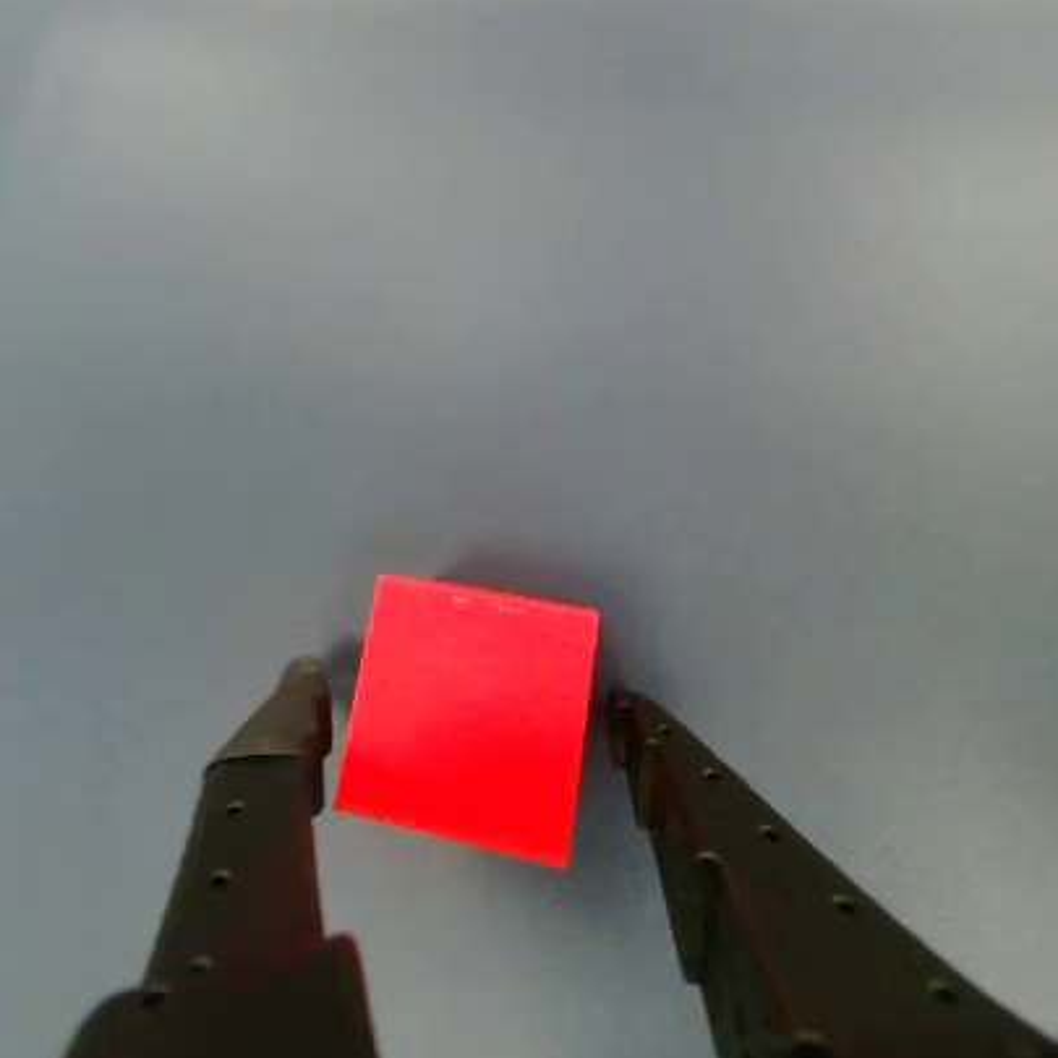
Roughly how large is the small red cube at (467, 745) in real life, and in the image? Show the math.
Physical span: about 3.9 cm
Edges: (450, 838), (495, 594)
Span in pixels = sqrt((495 - 450)^2 + (838 - 594)^2) = 248 px
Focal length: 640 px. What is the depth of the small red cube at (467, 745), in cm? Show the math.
Depth = focal length * physical span / span in pixels = 640 * 3.9 / 248 = 10.1 cm
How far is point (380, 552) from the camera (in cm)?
13.8
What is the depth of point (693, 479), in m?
0.13
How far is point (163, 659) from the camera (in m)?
0.14
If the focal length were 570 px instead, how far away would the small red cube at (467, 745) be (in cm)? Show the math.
Depth = focal length * physical span / span in pixels = 570 * 3.9 / 248 = 9.0 cm
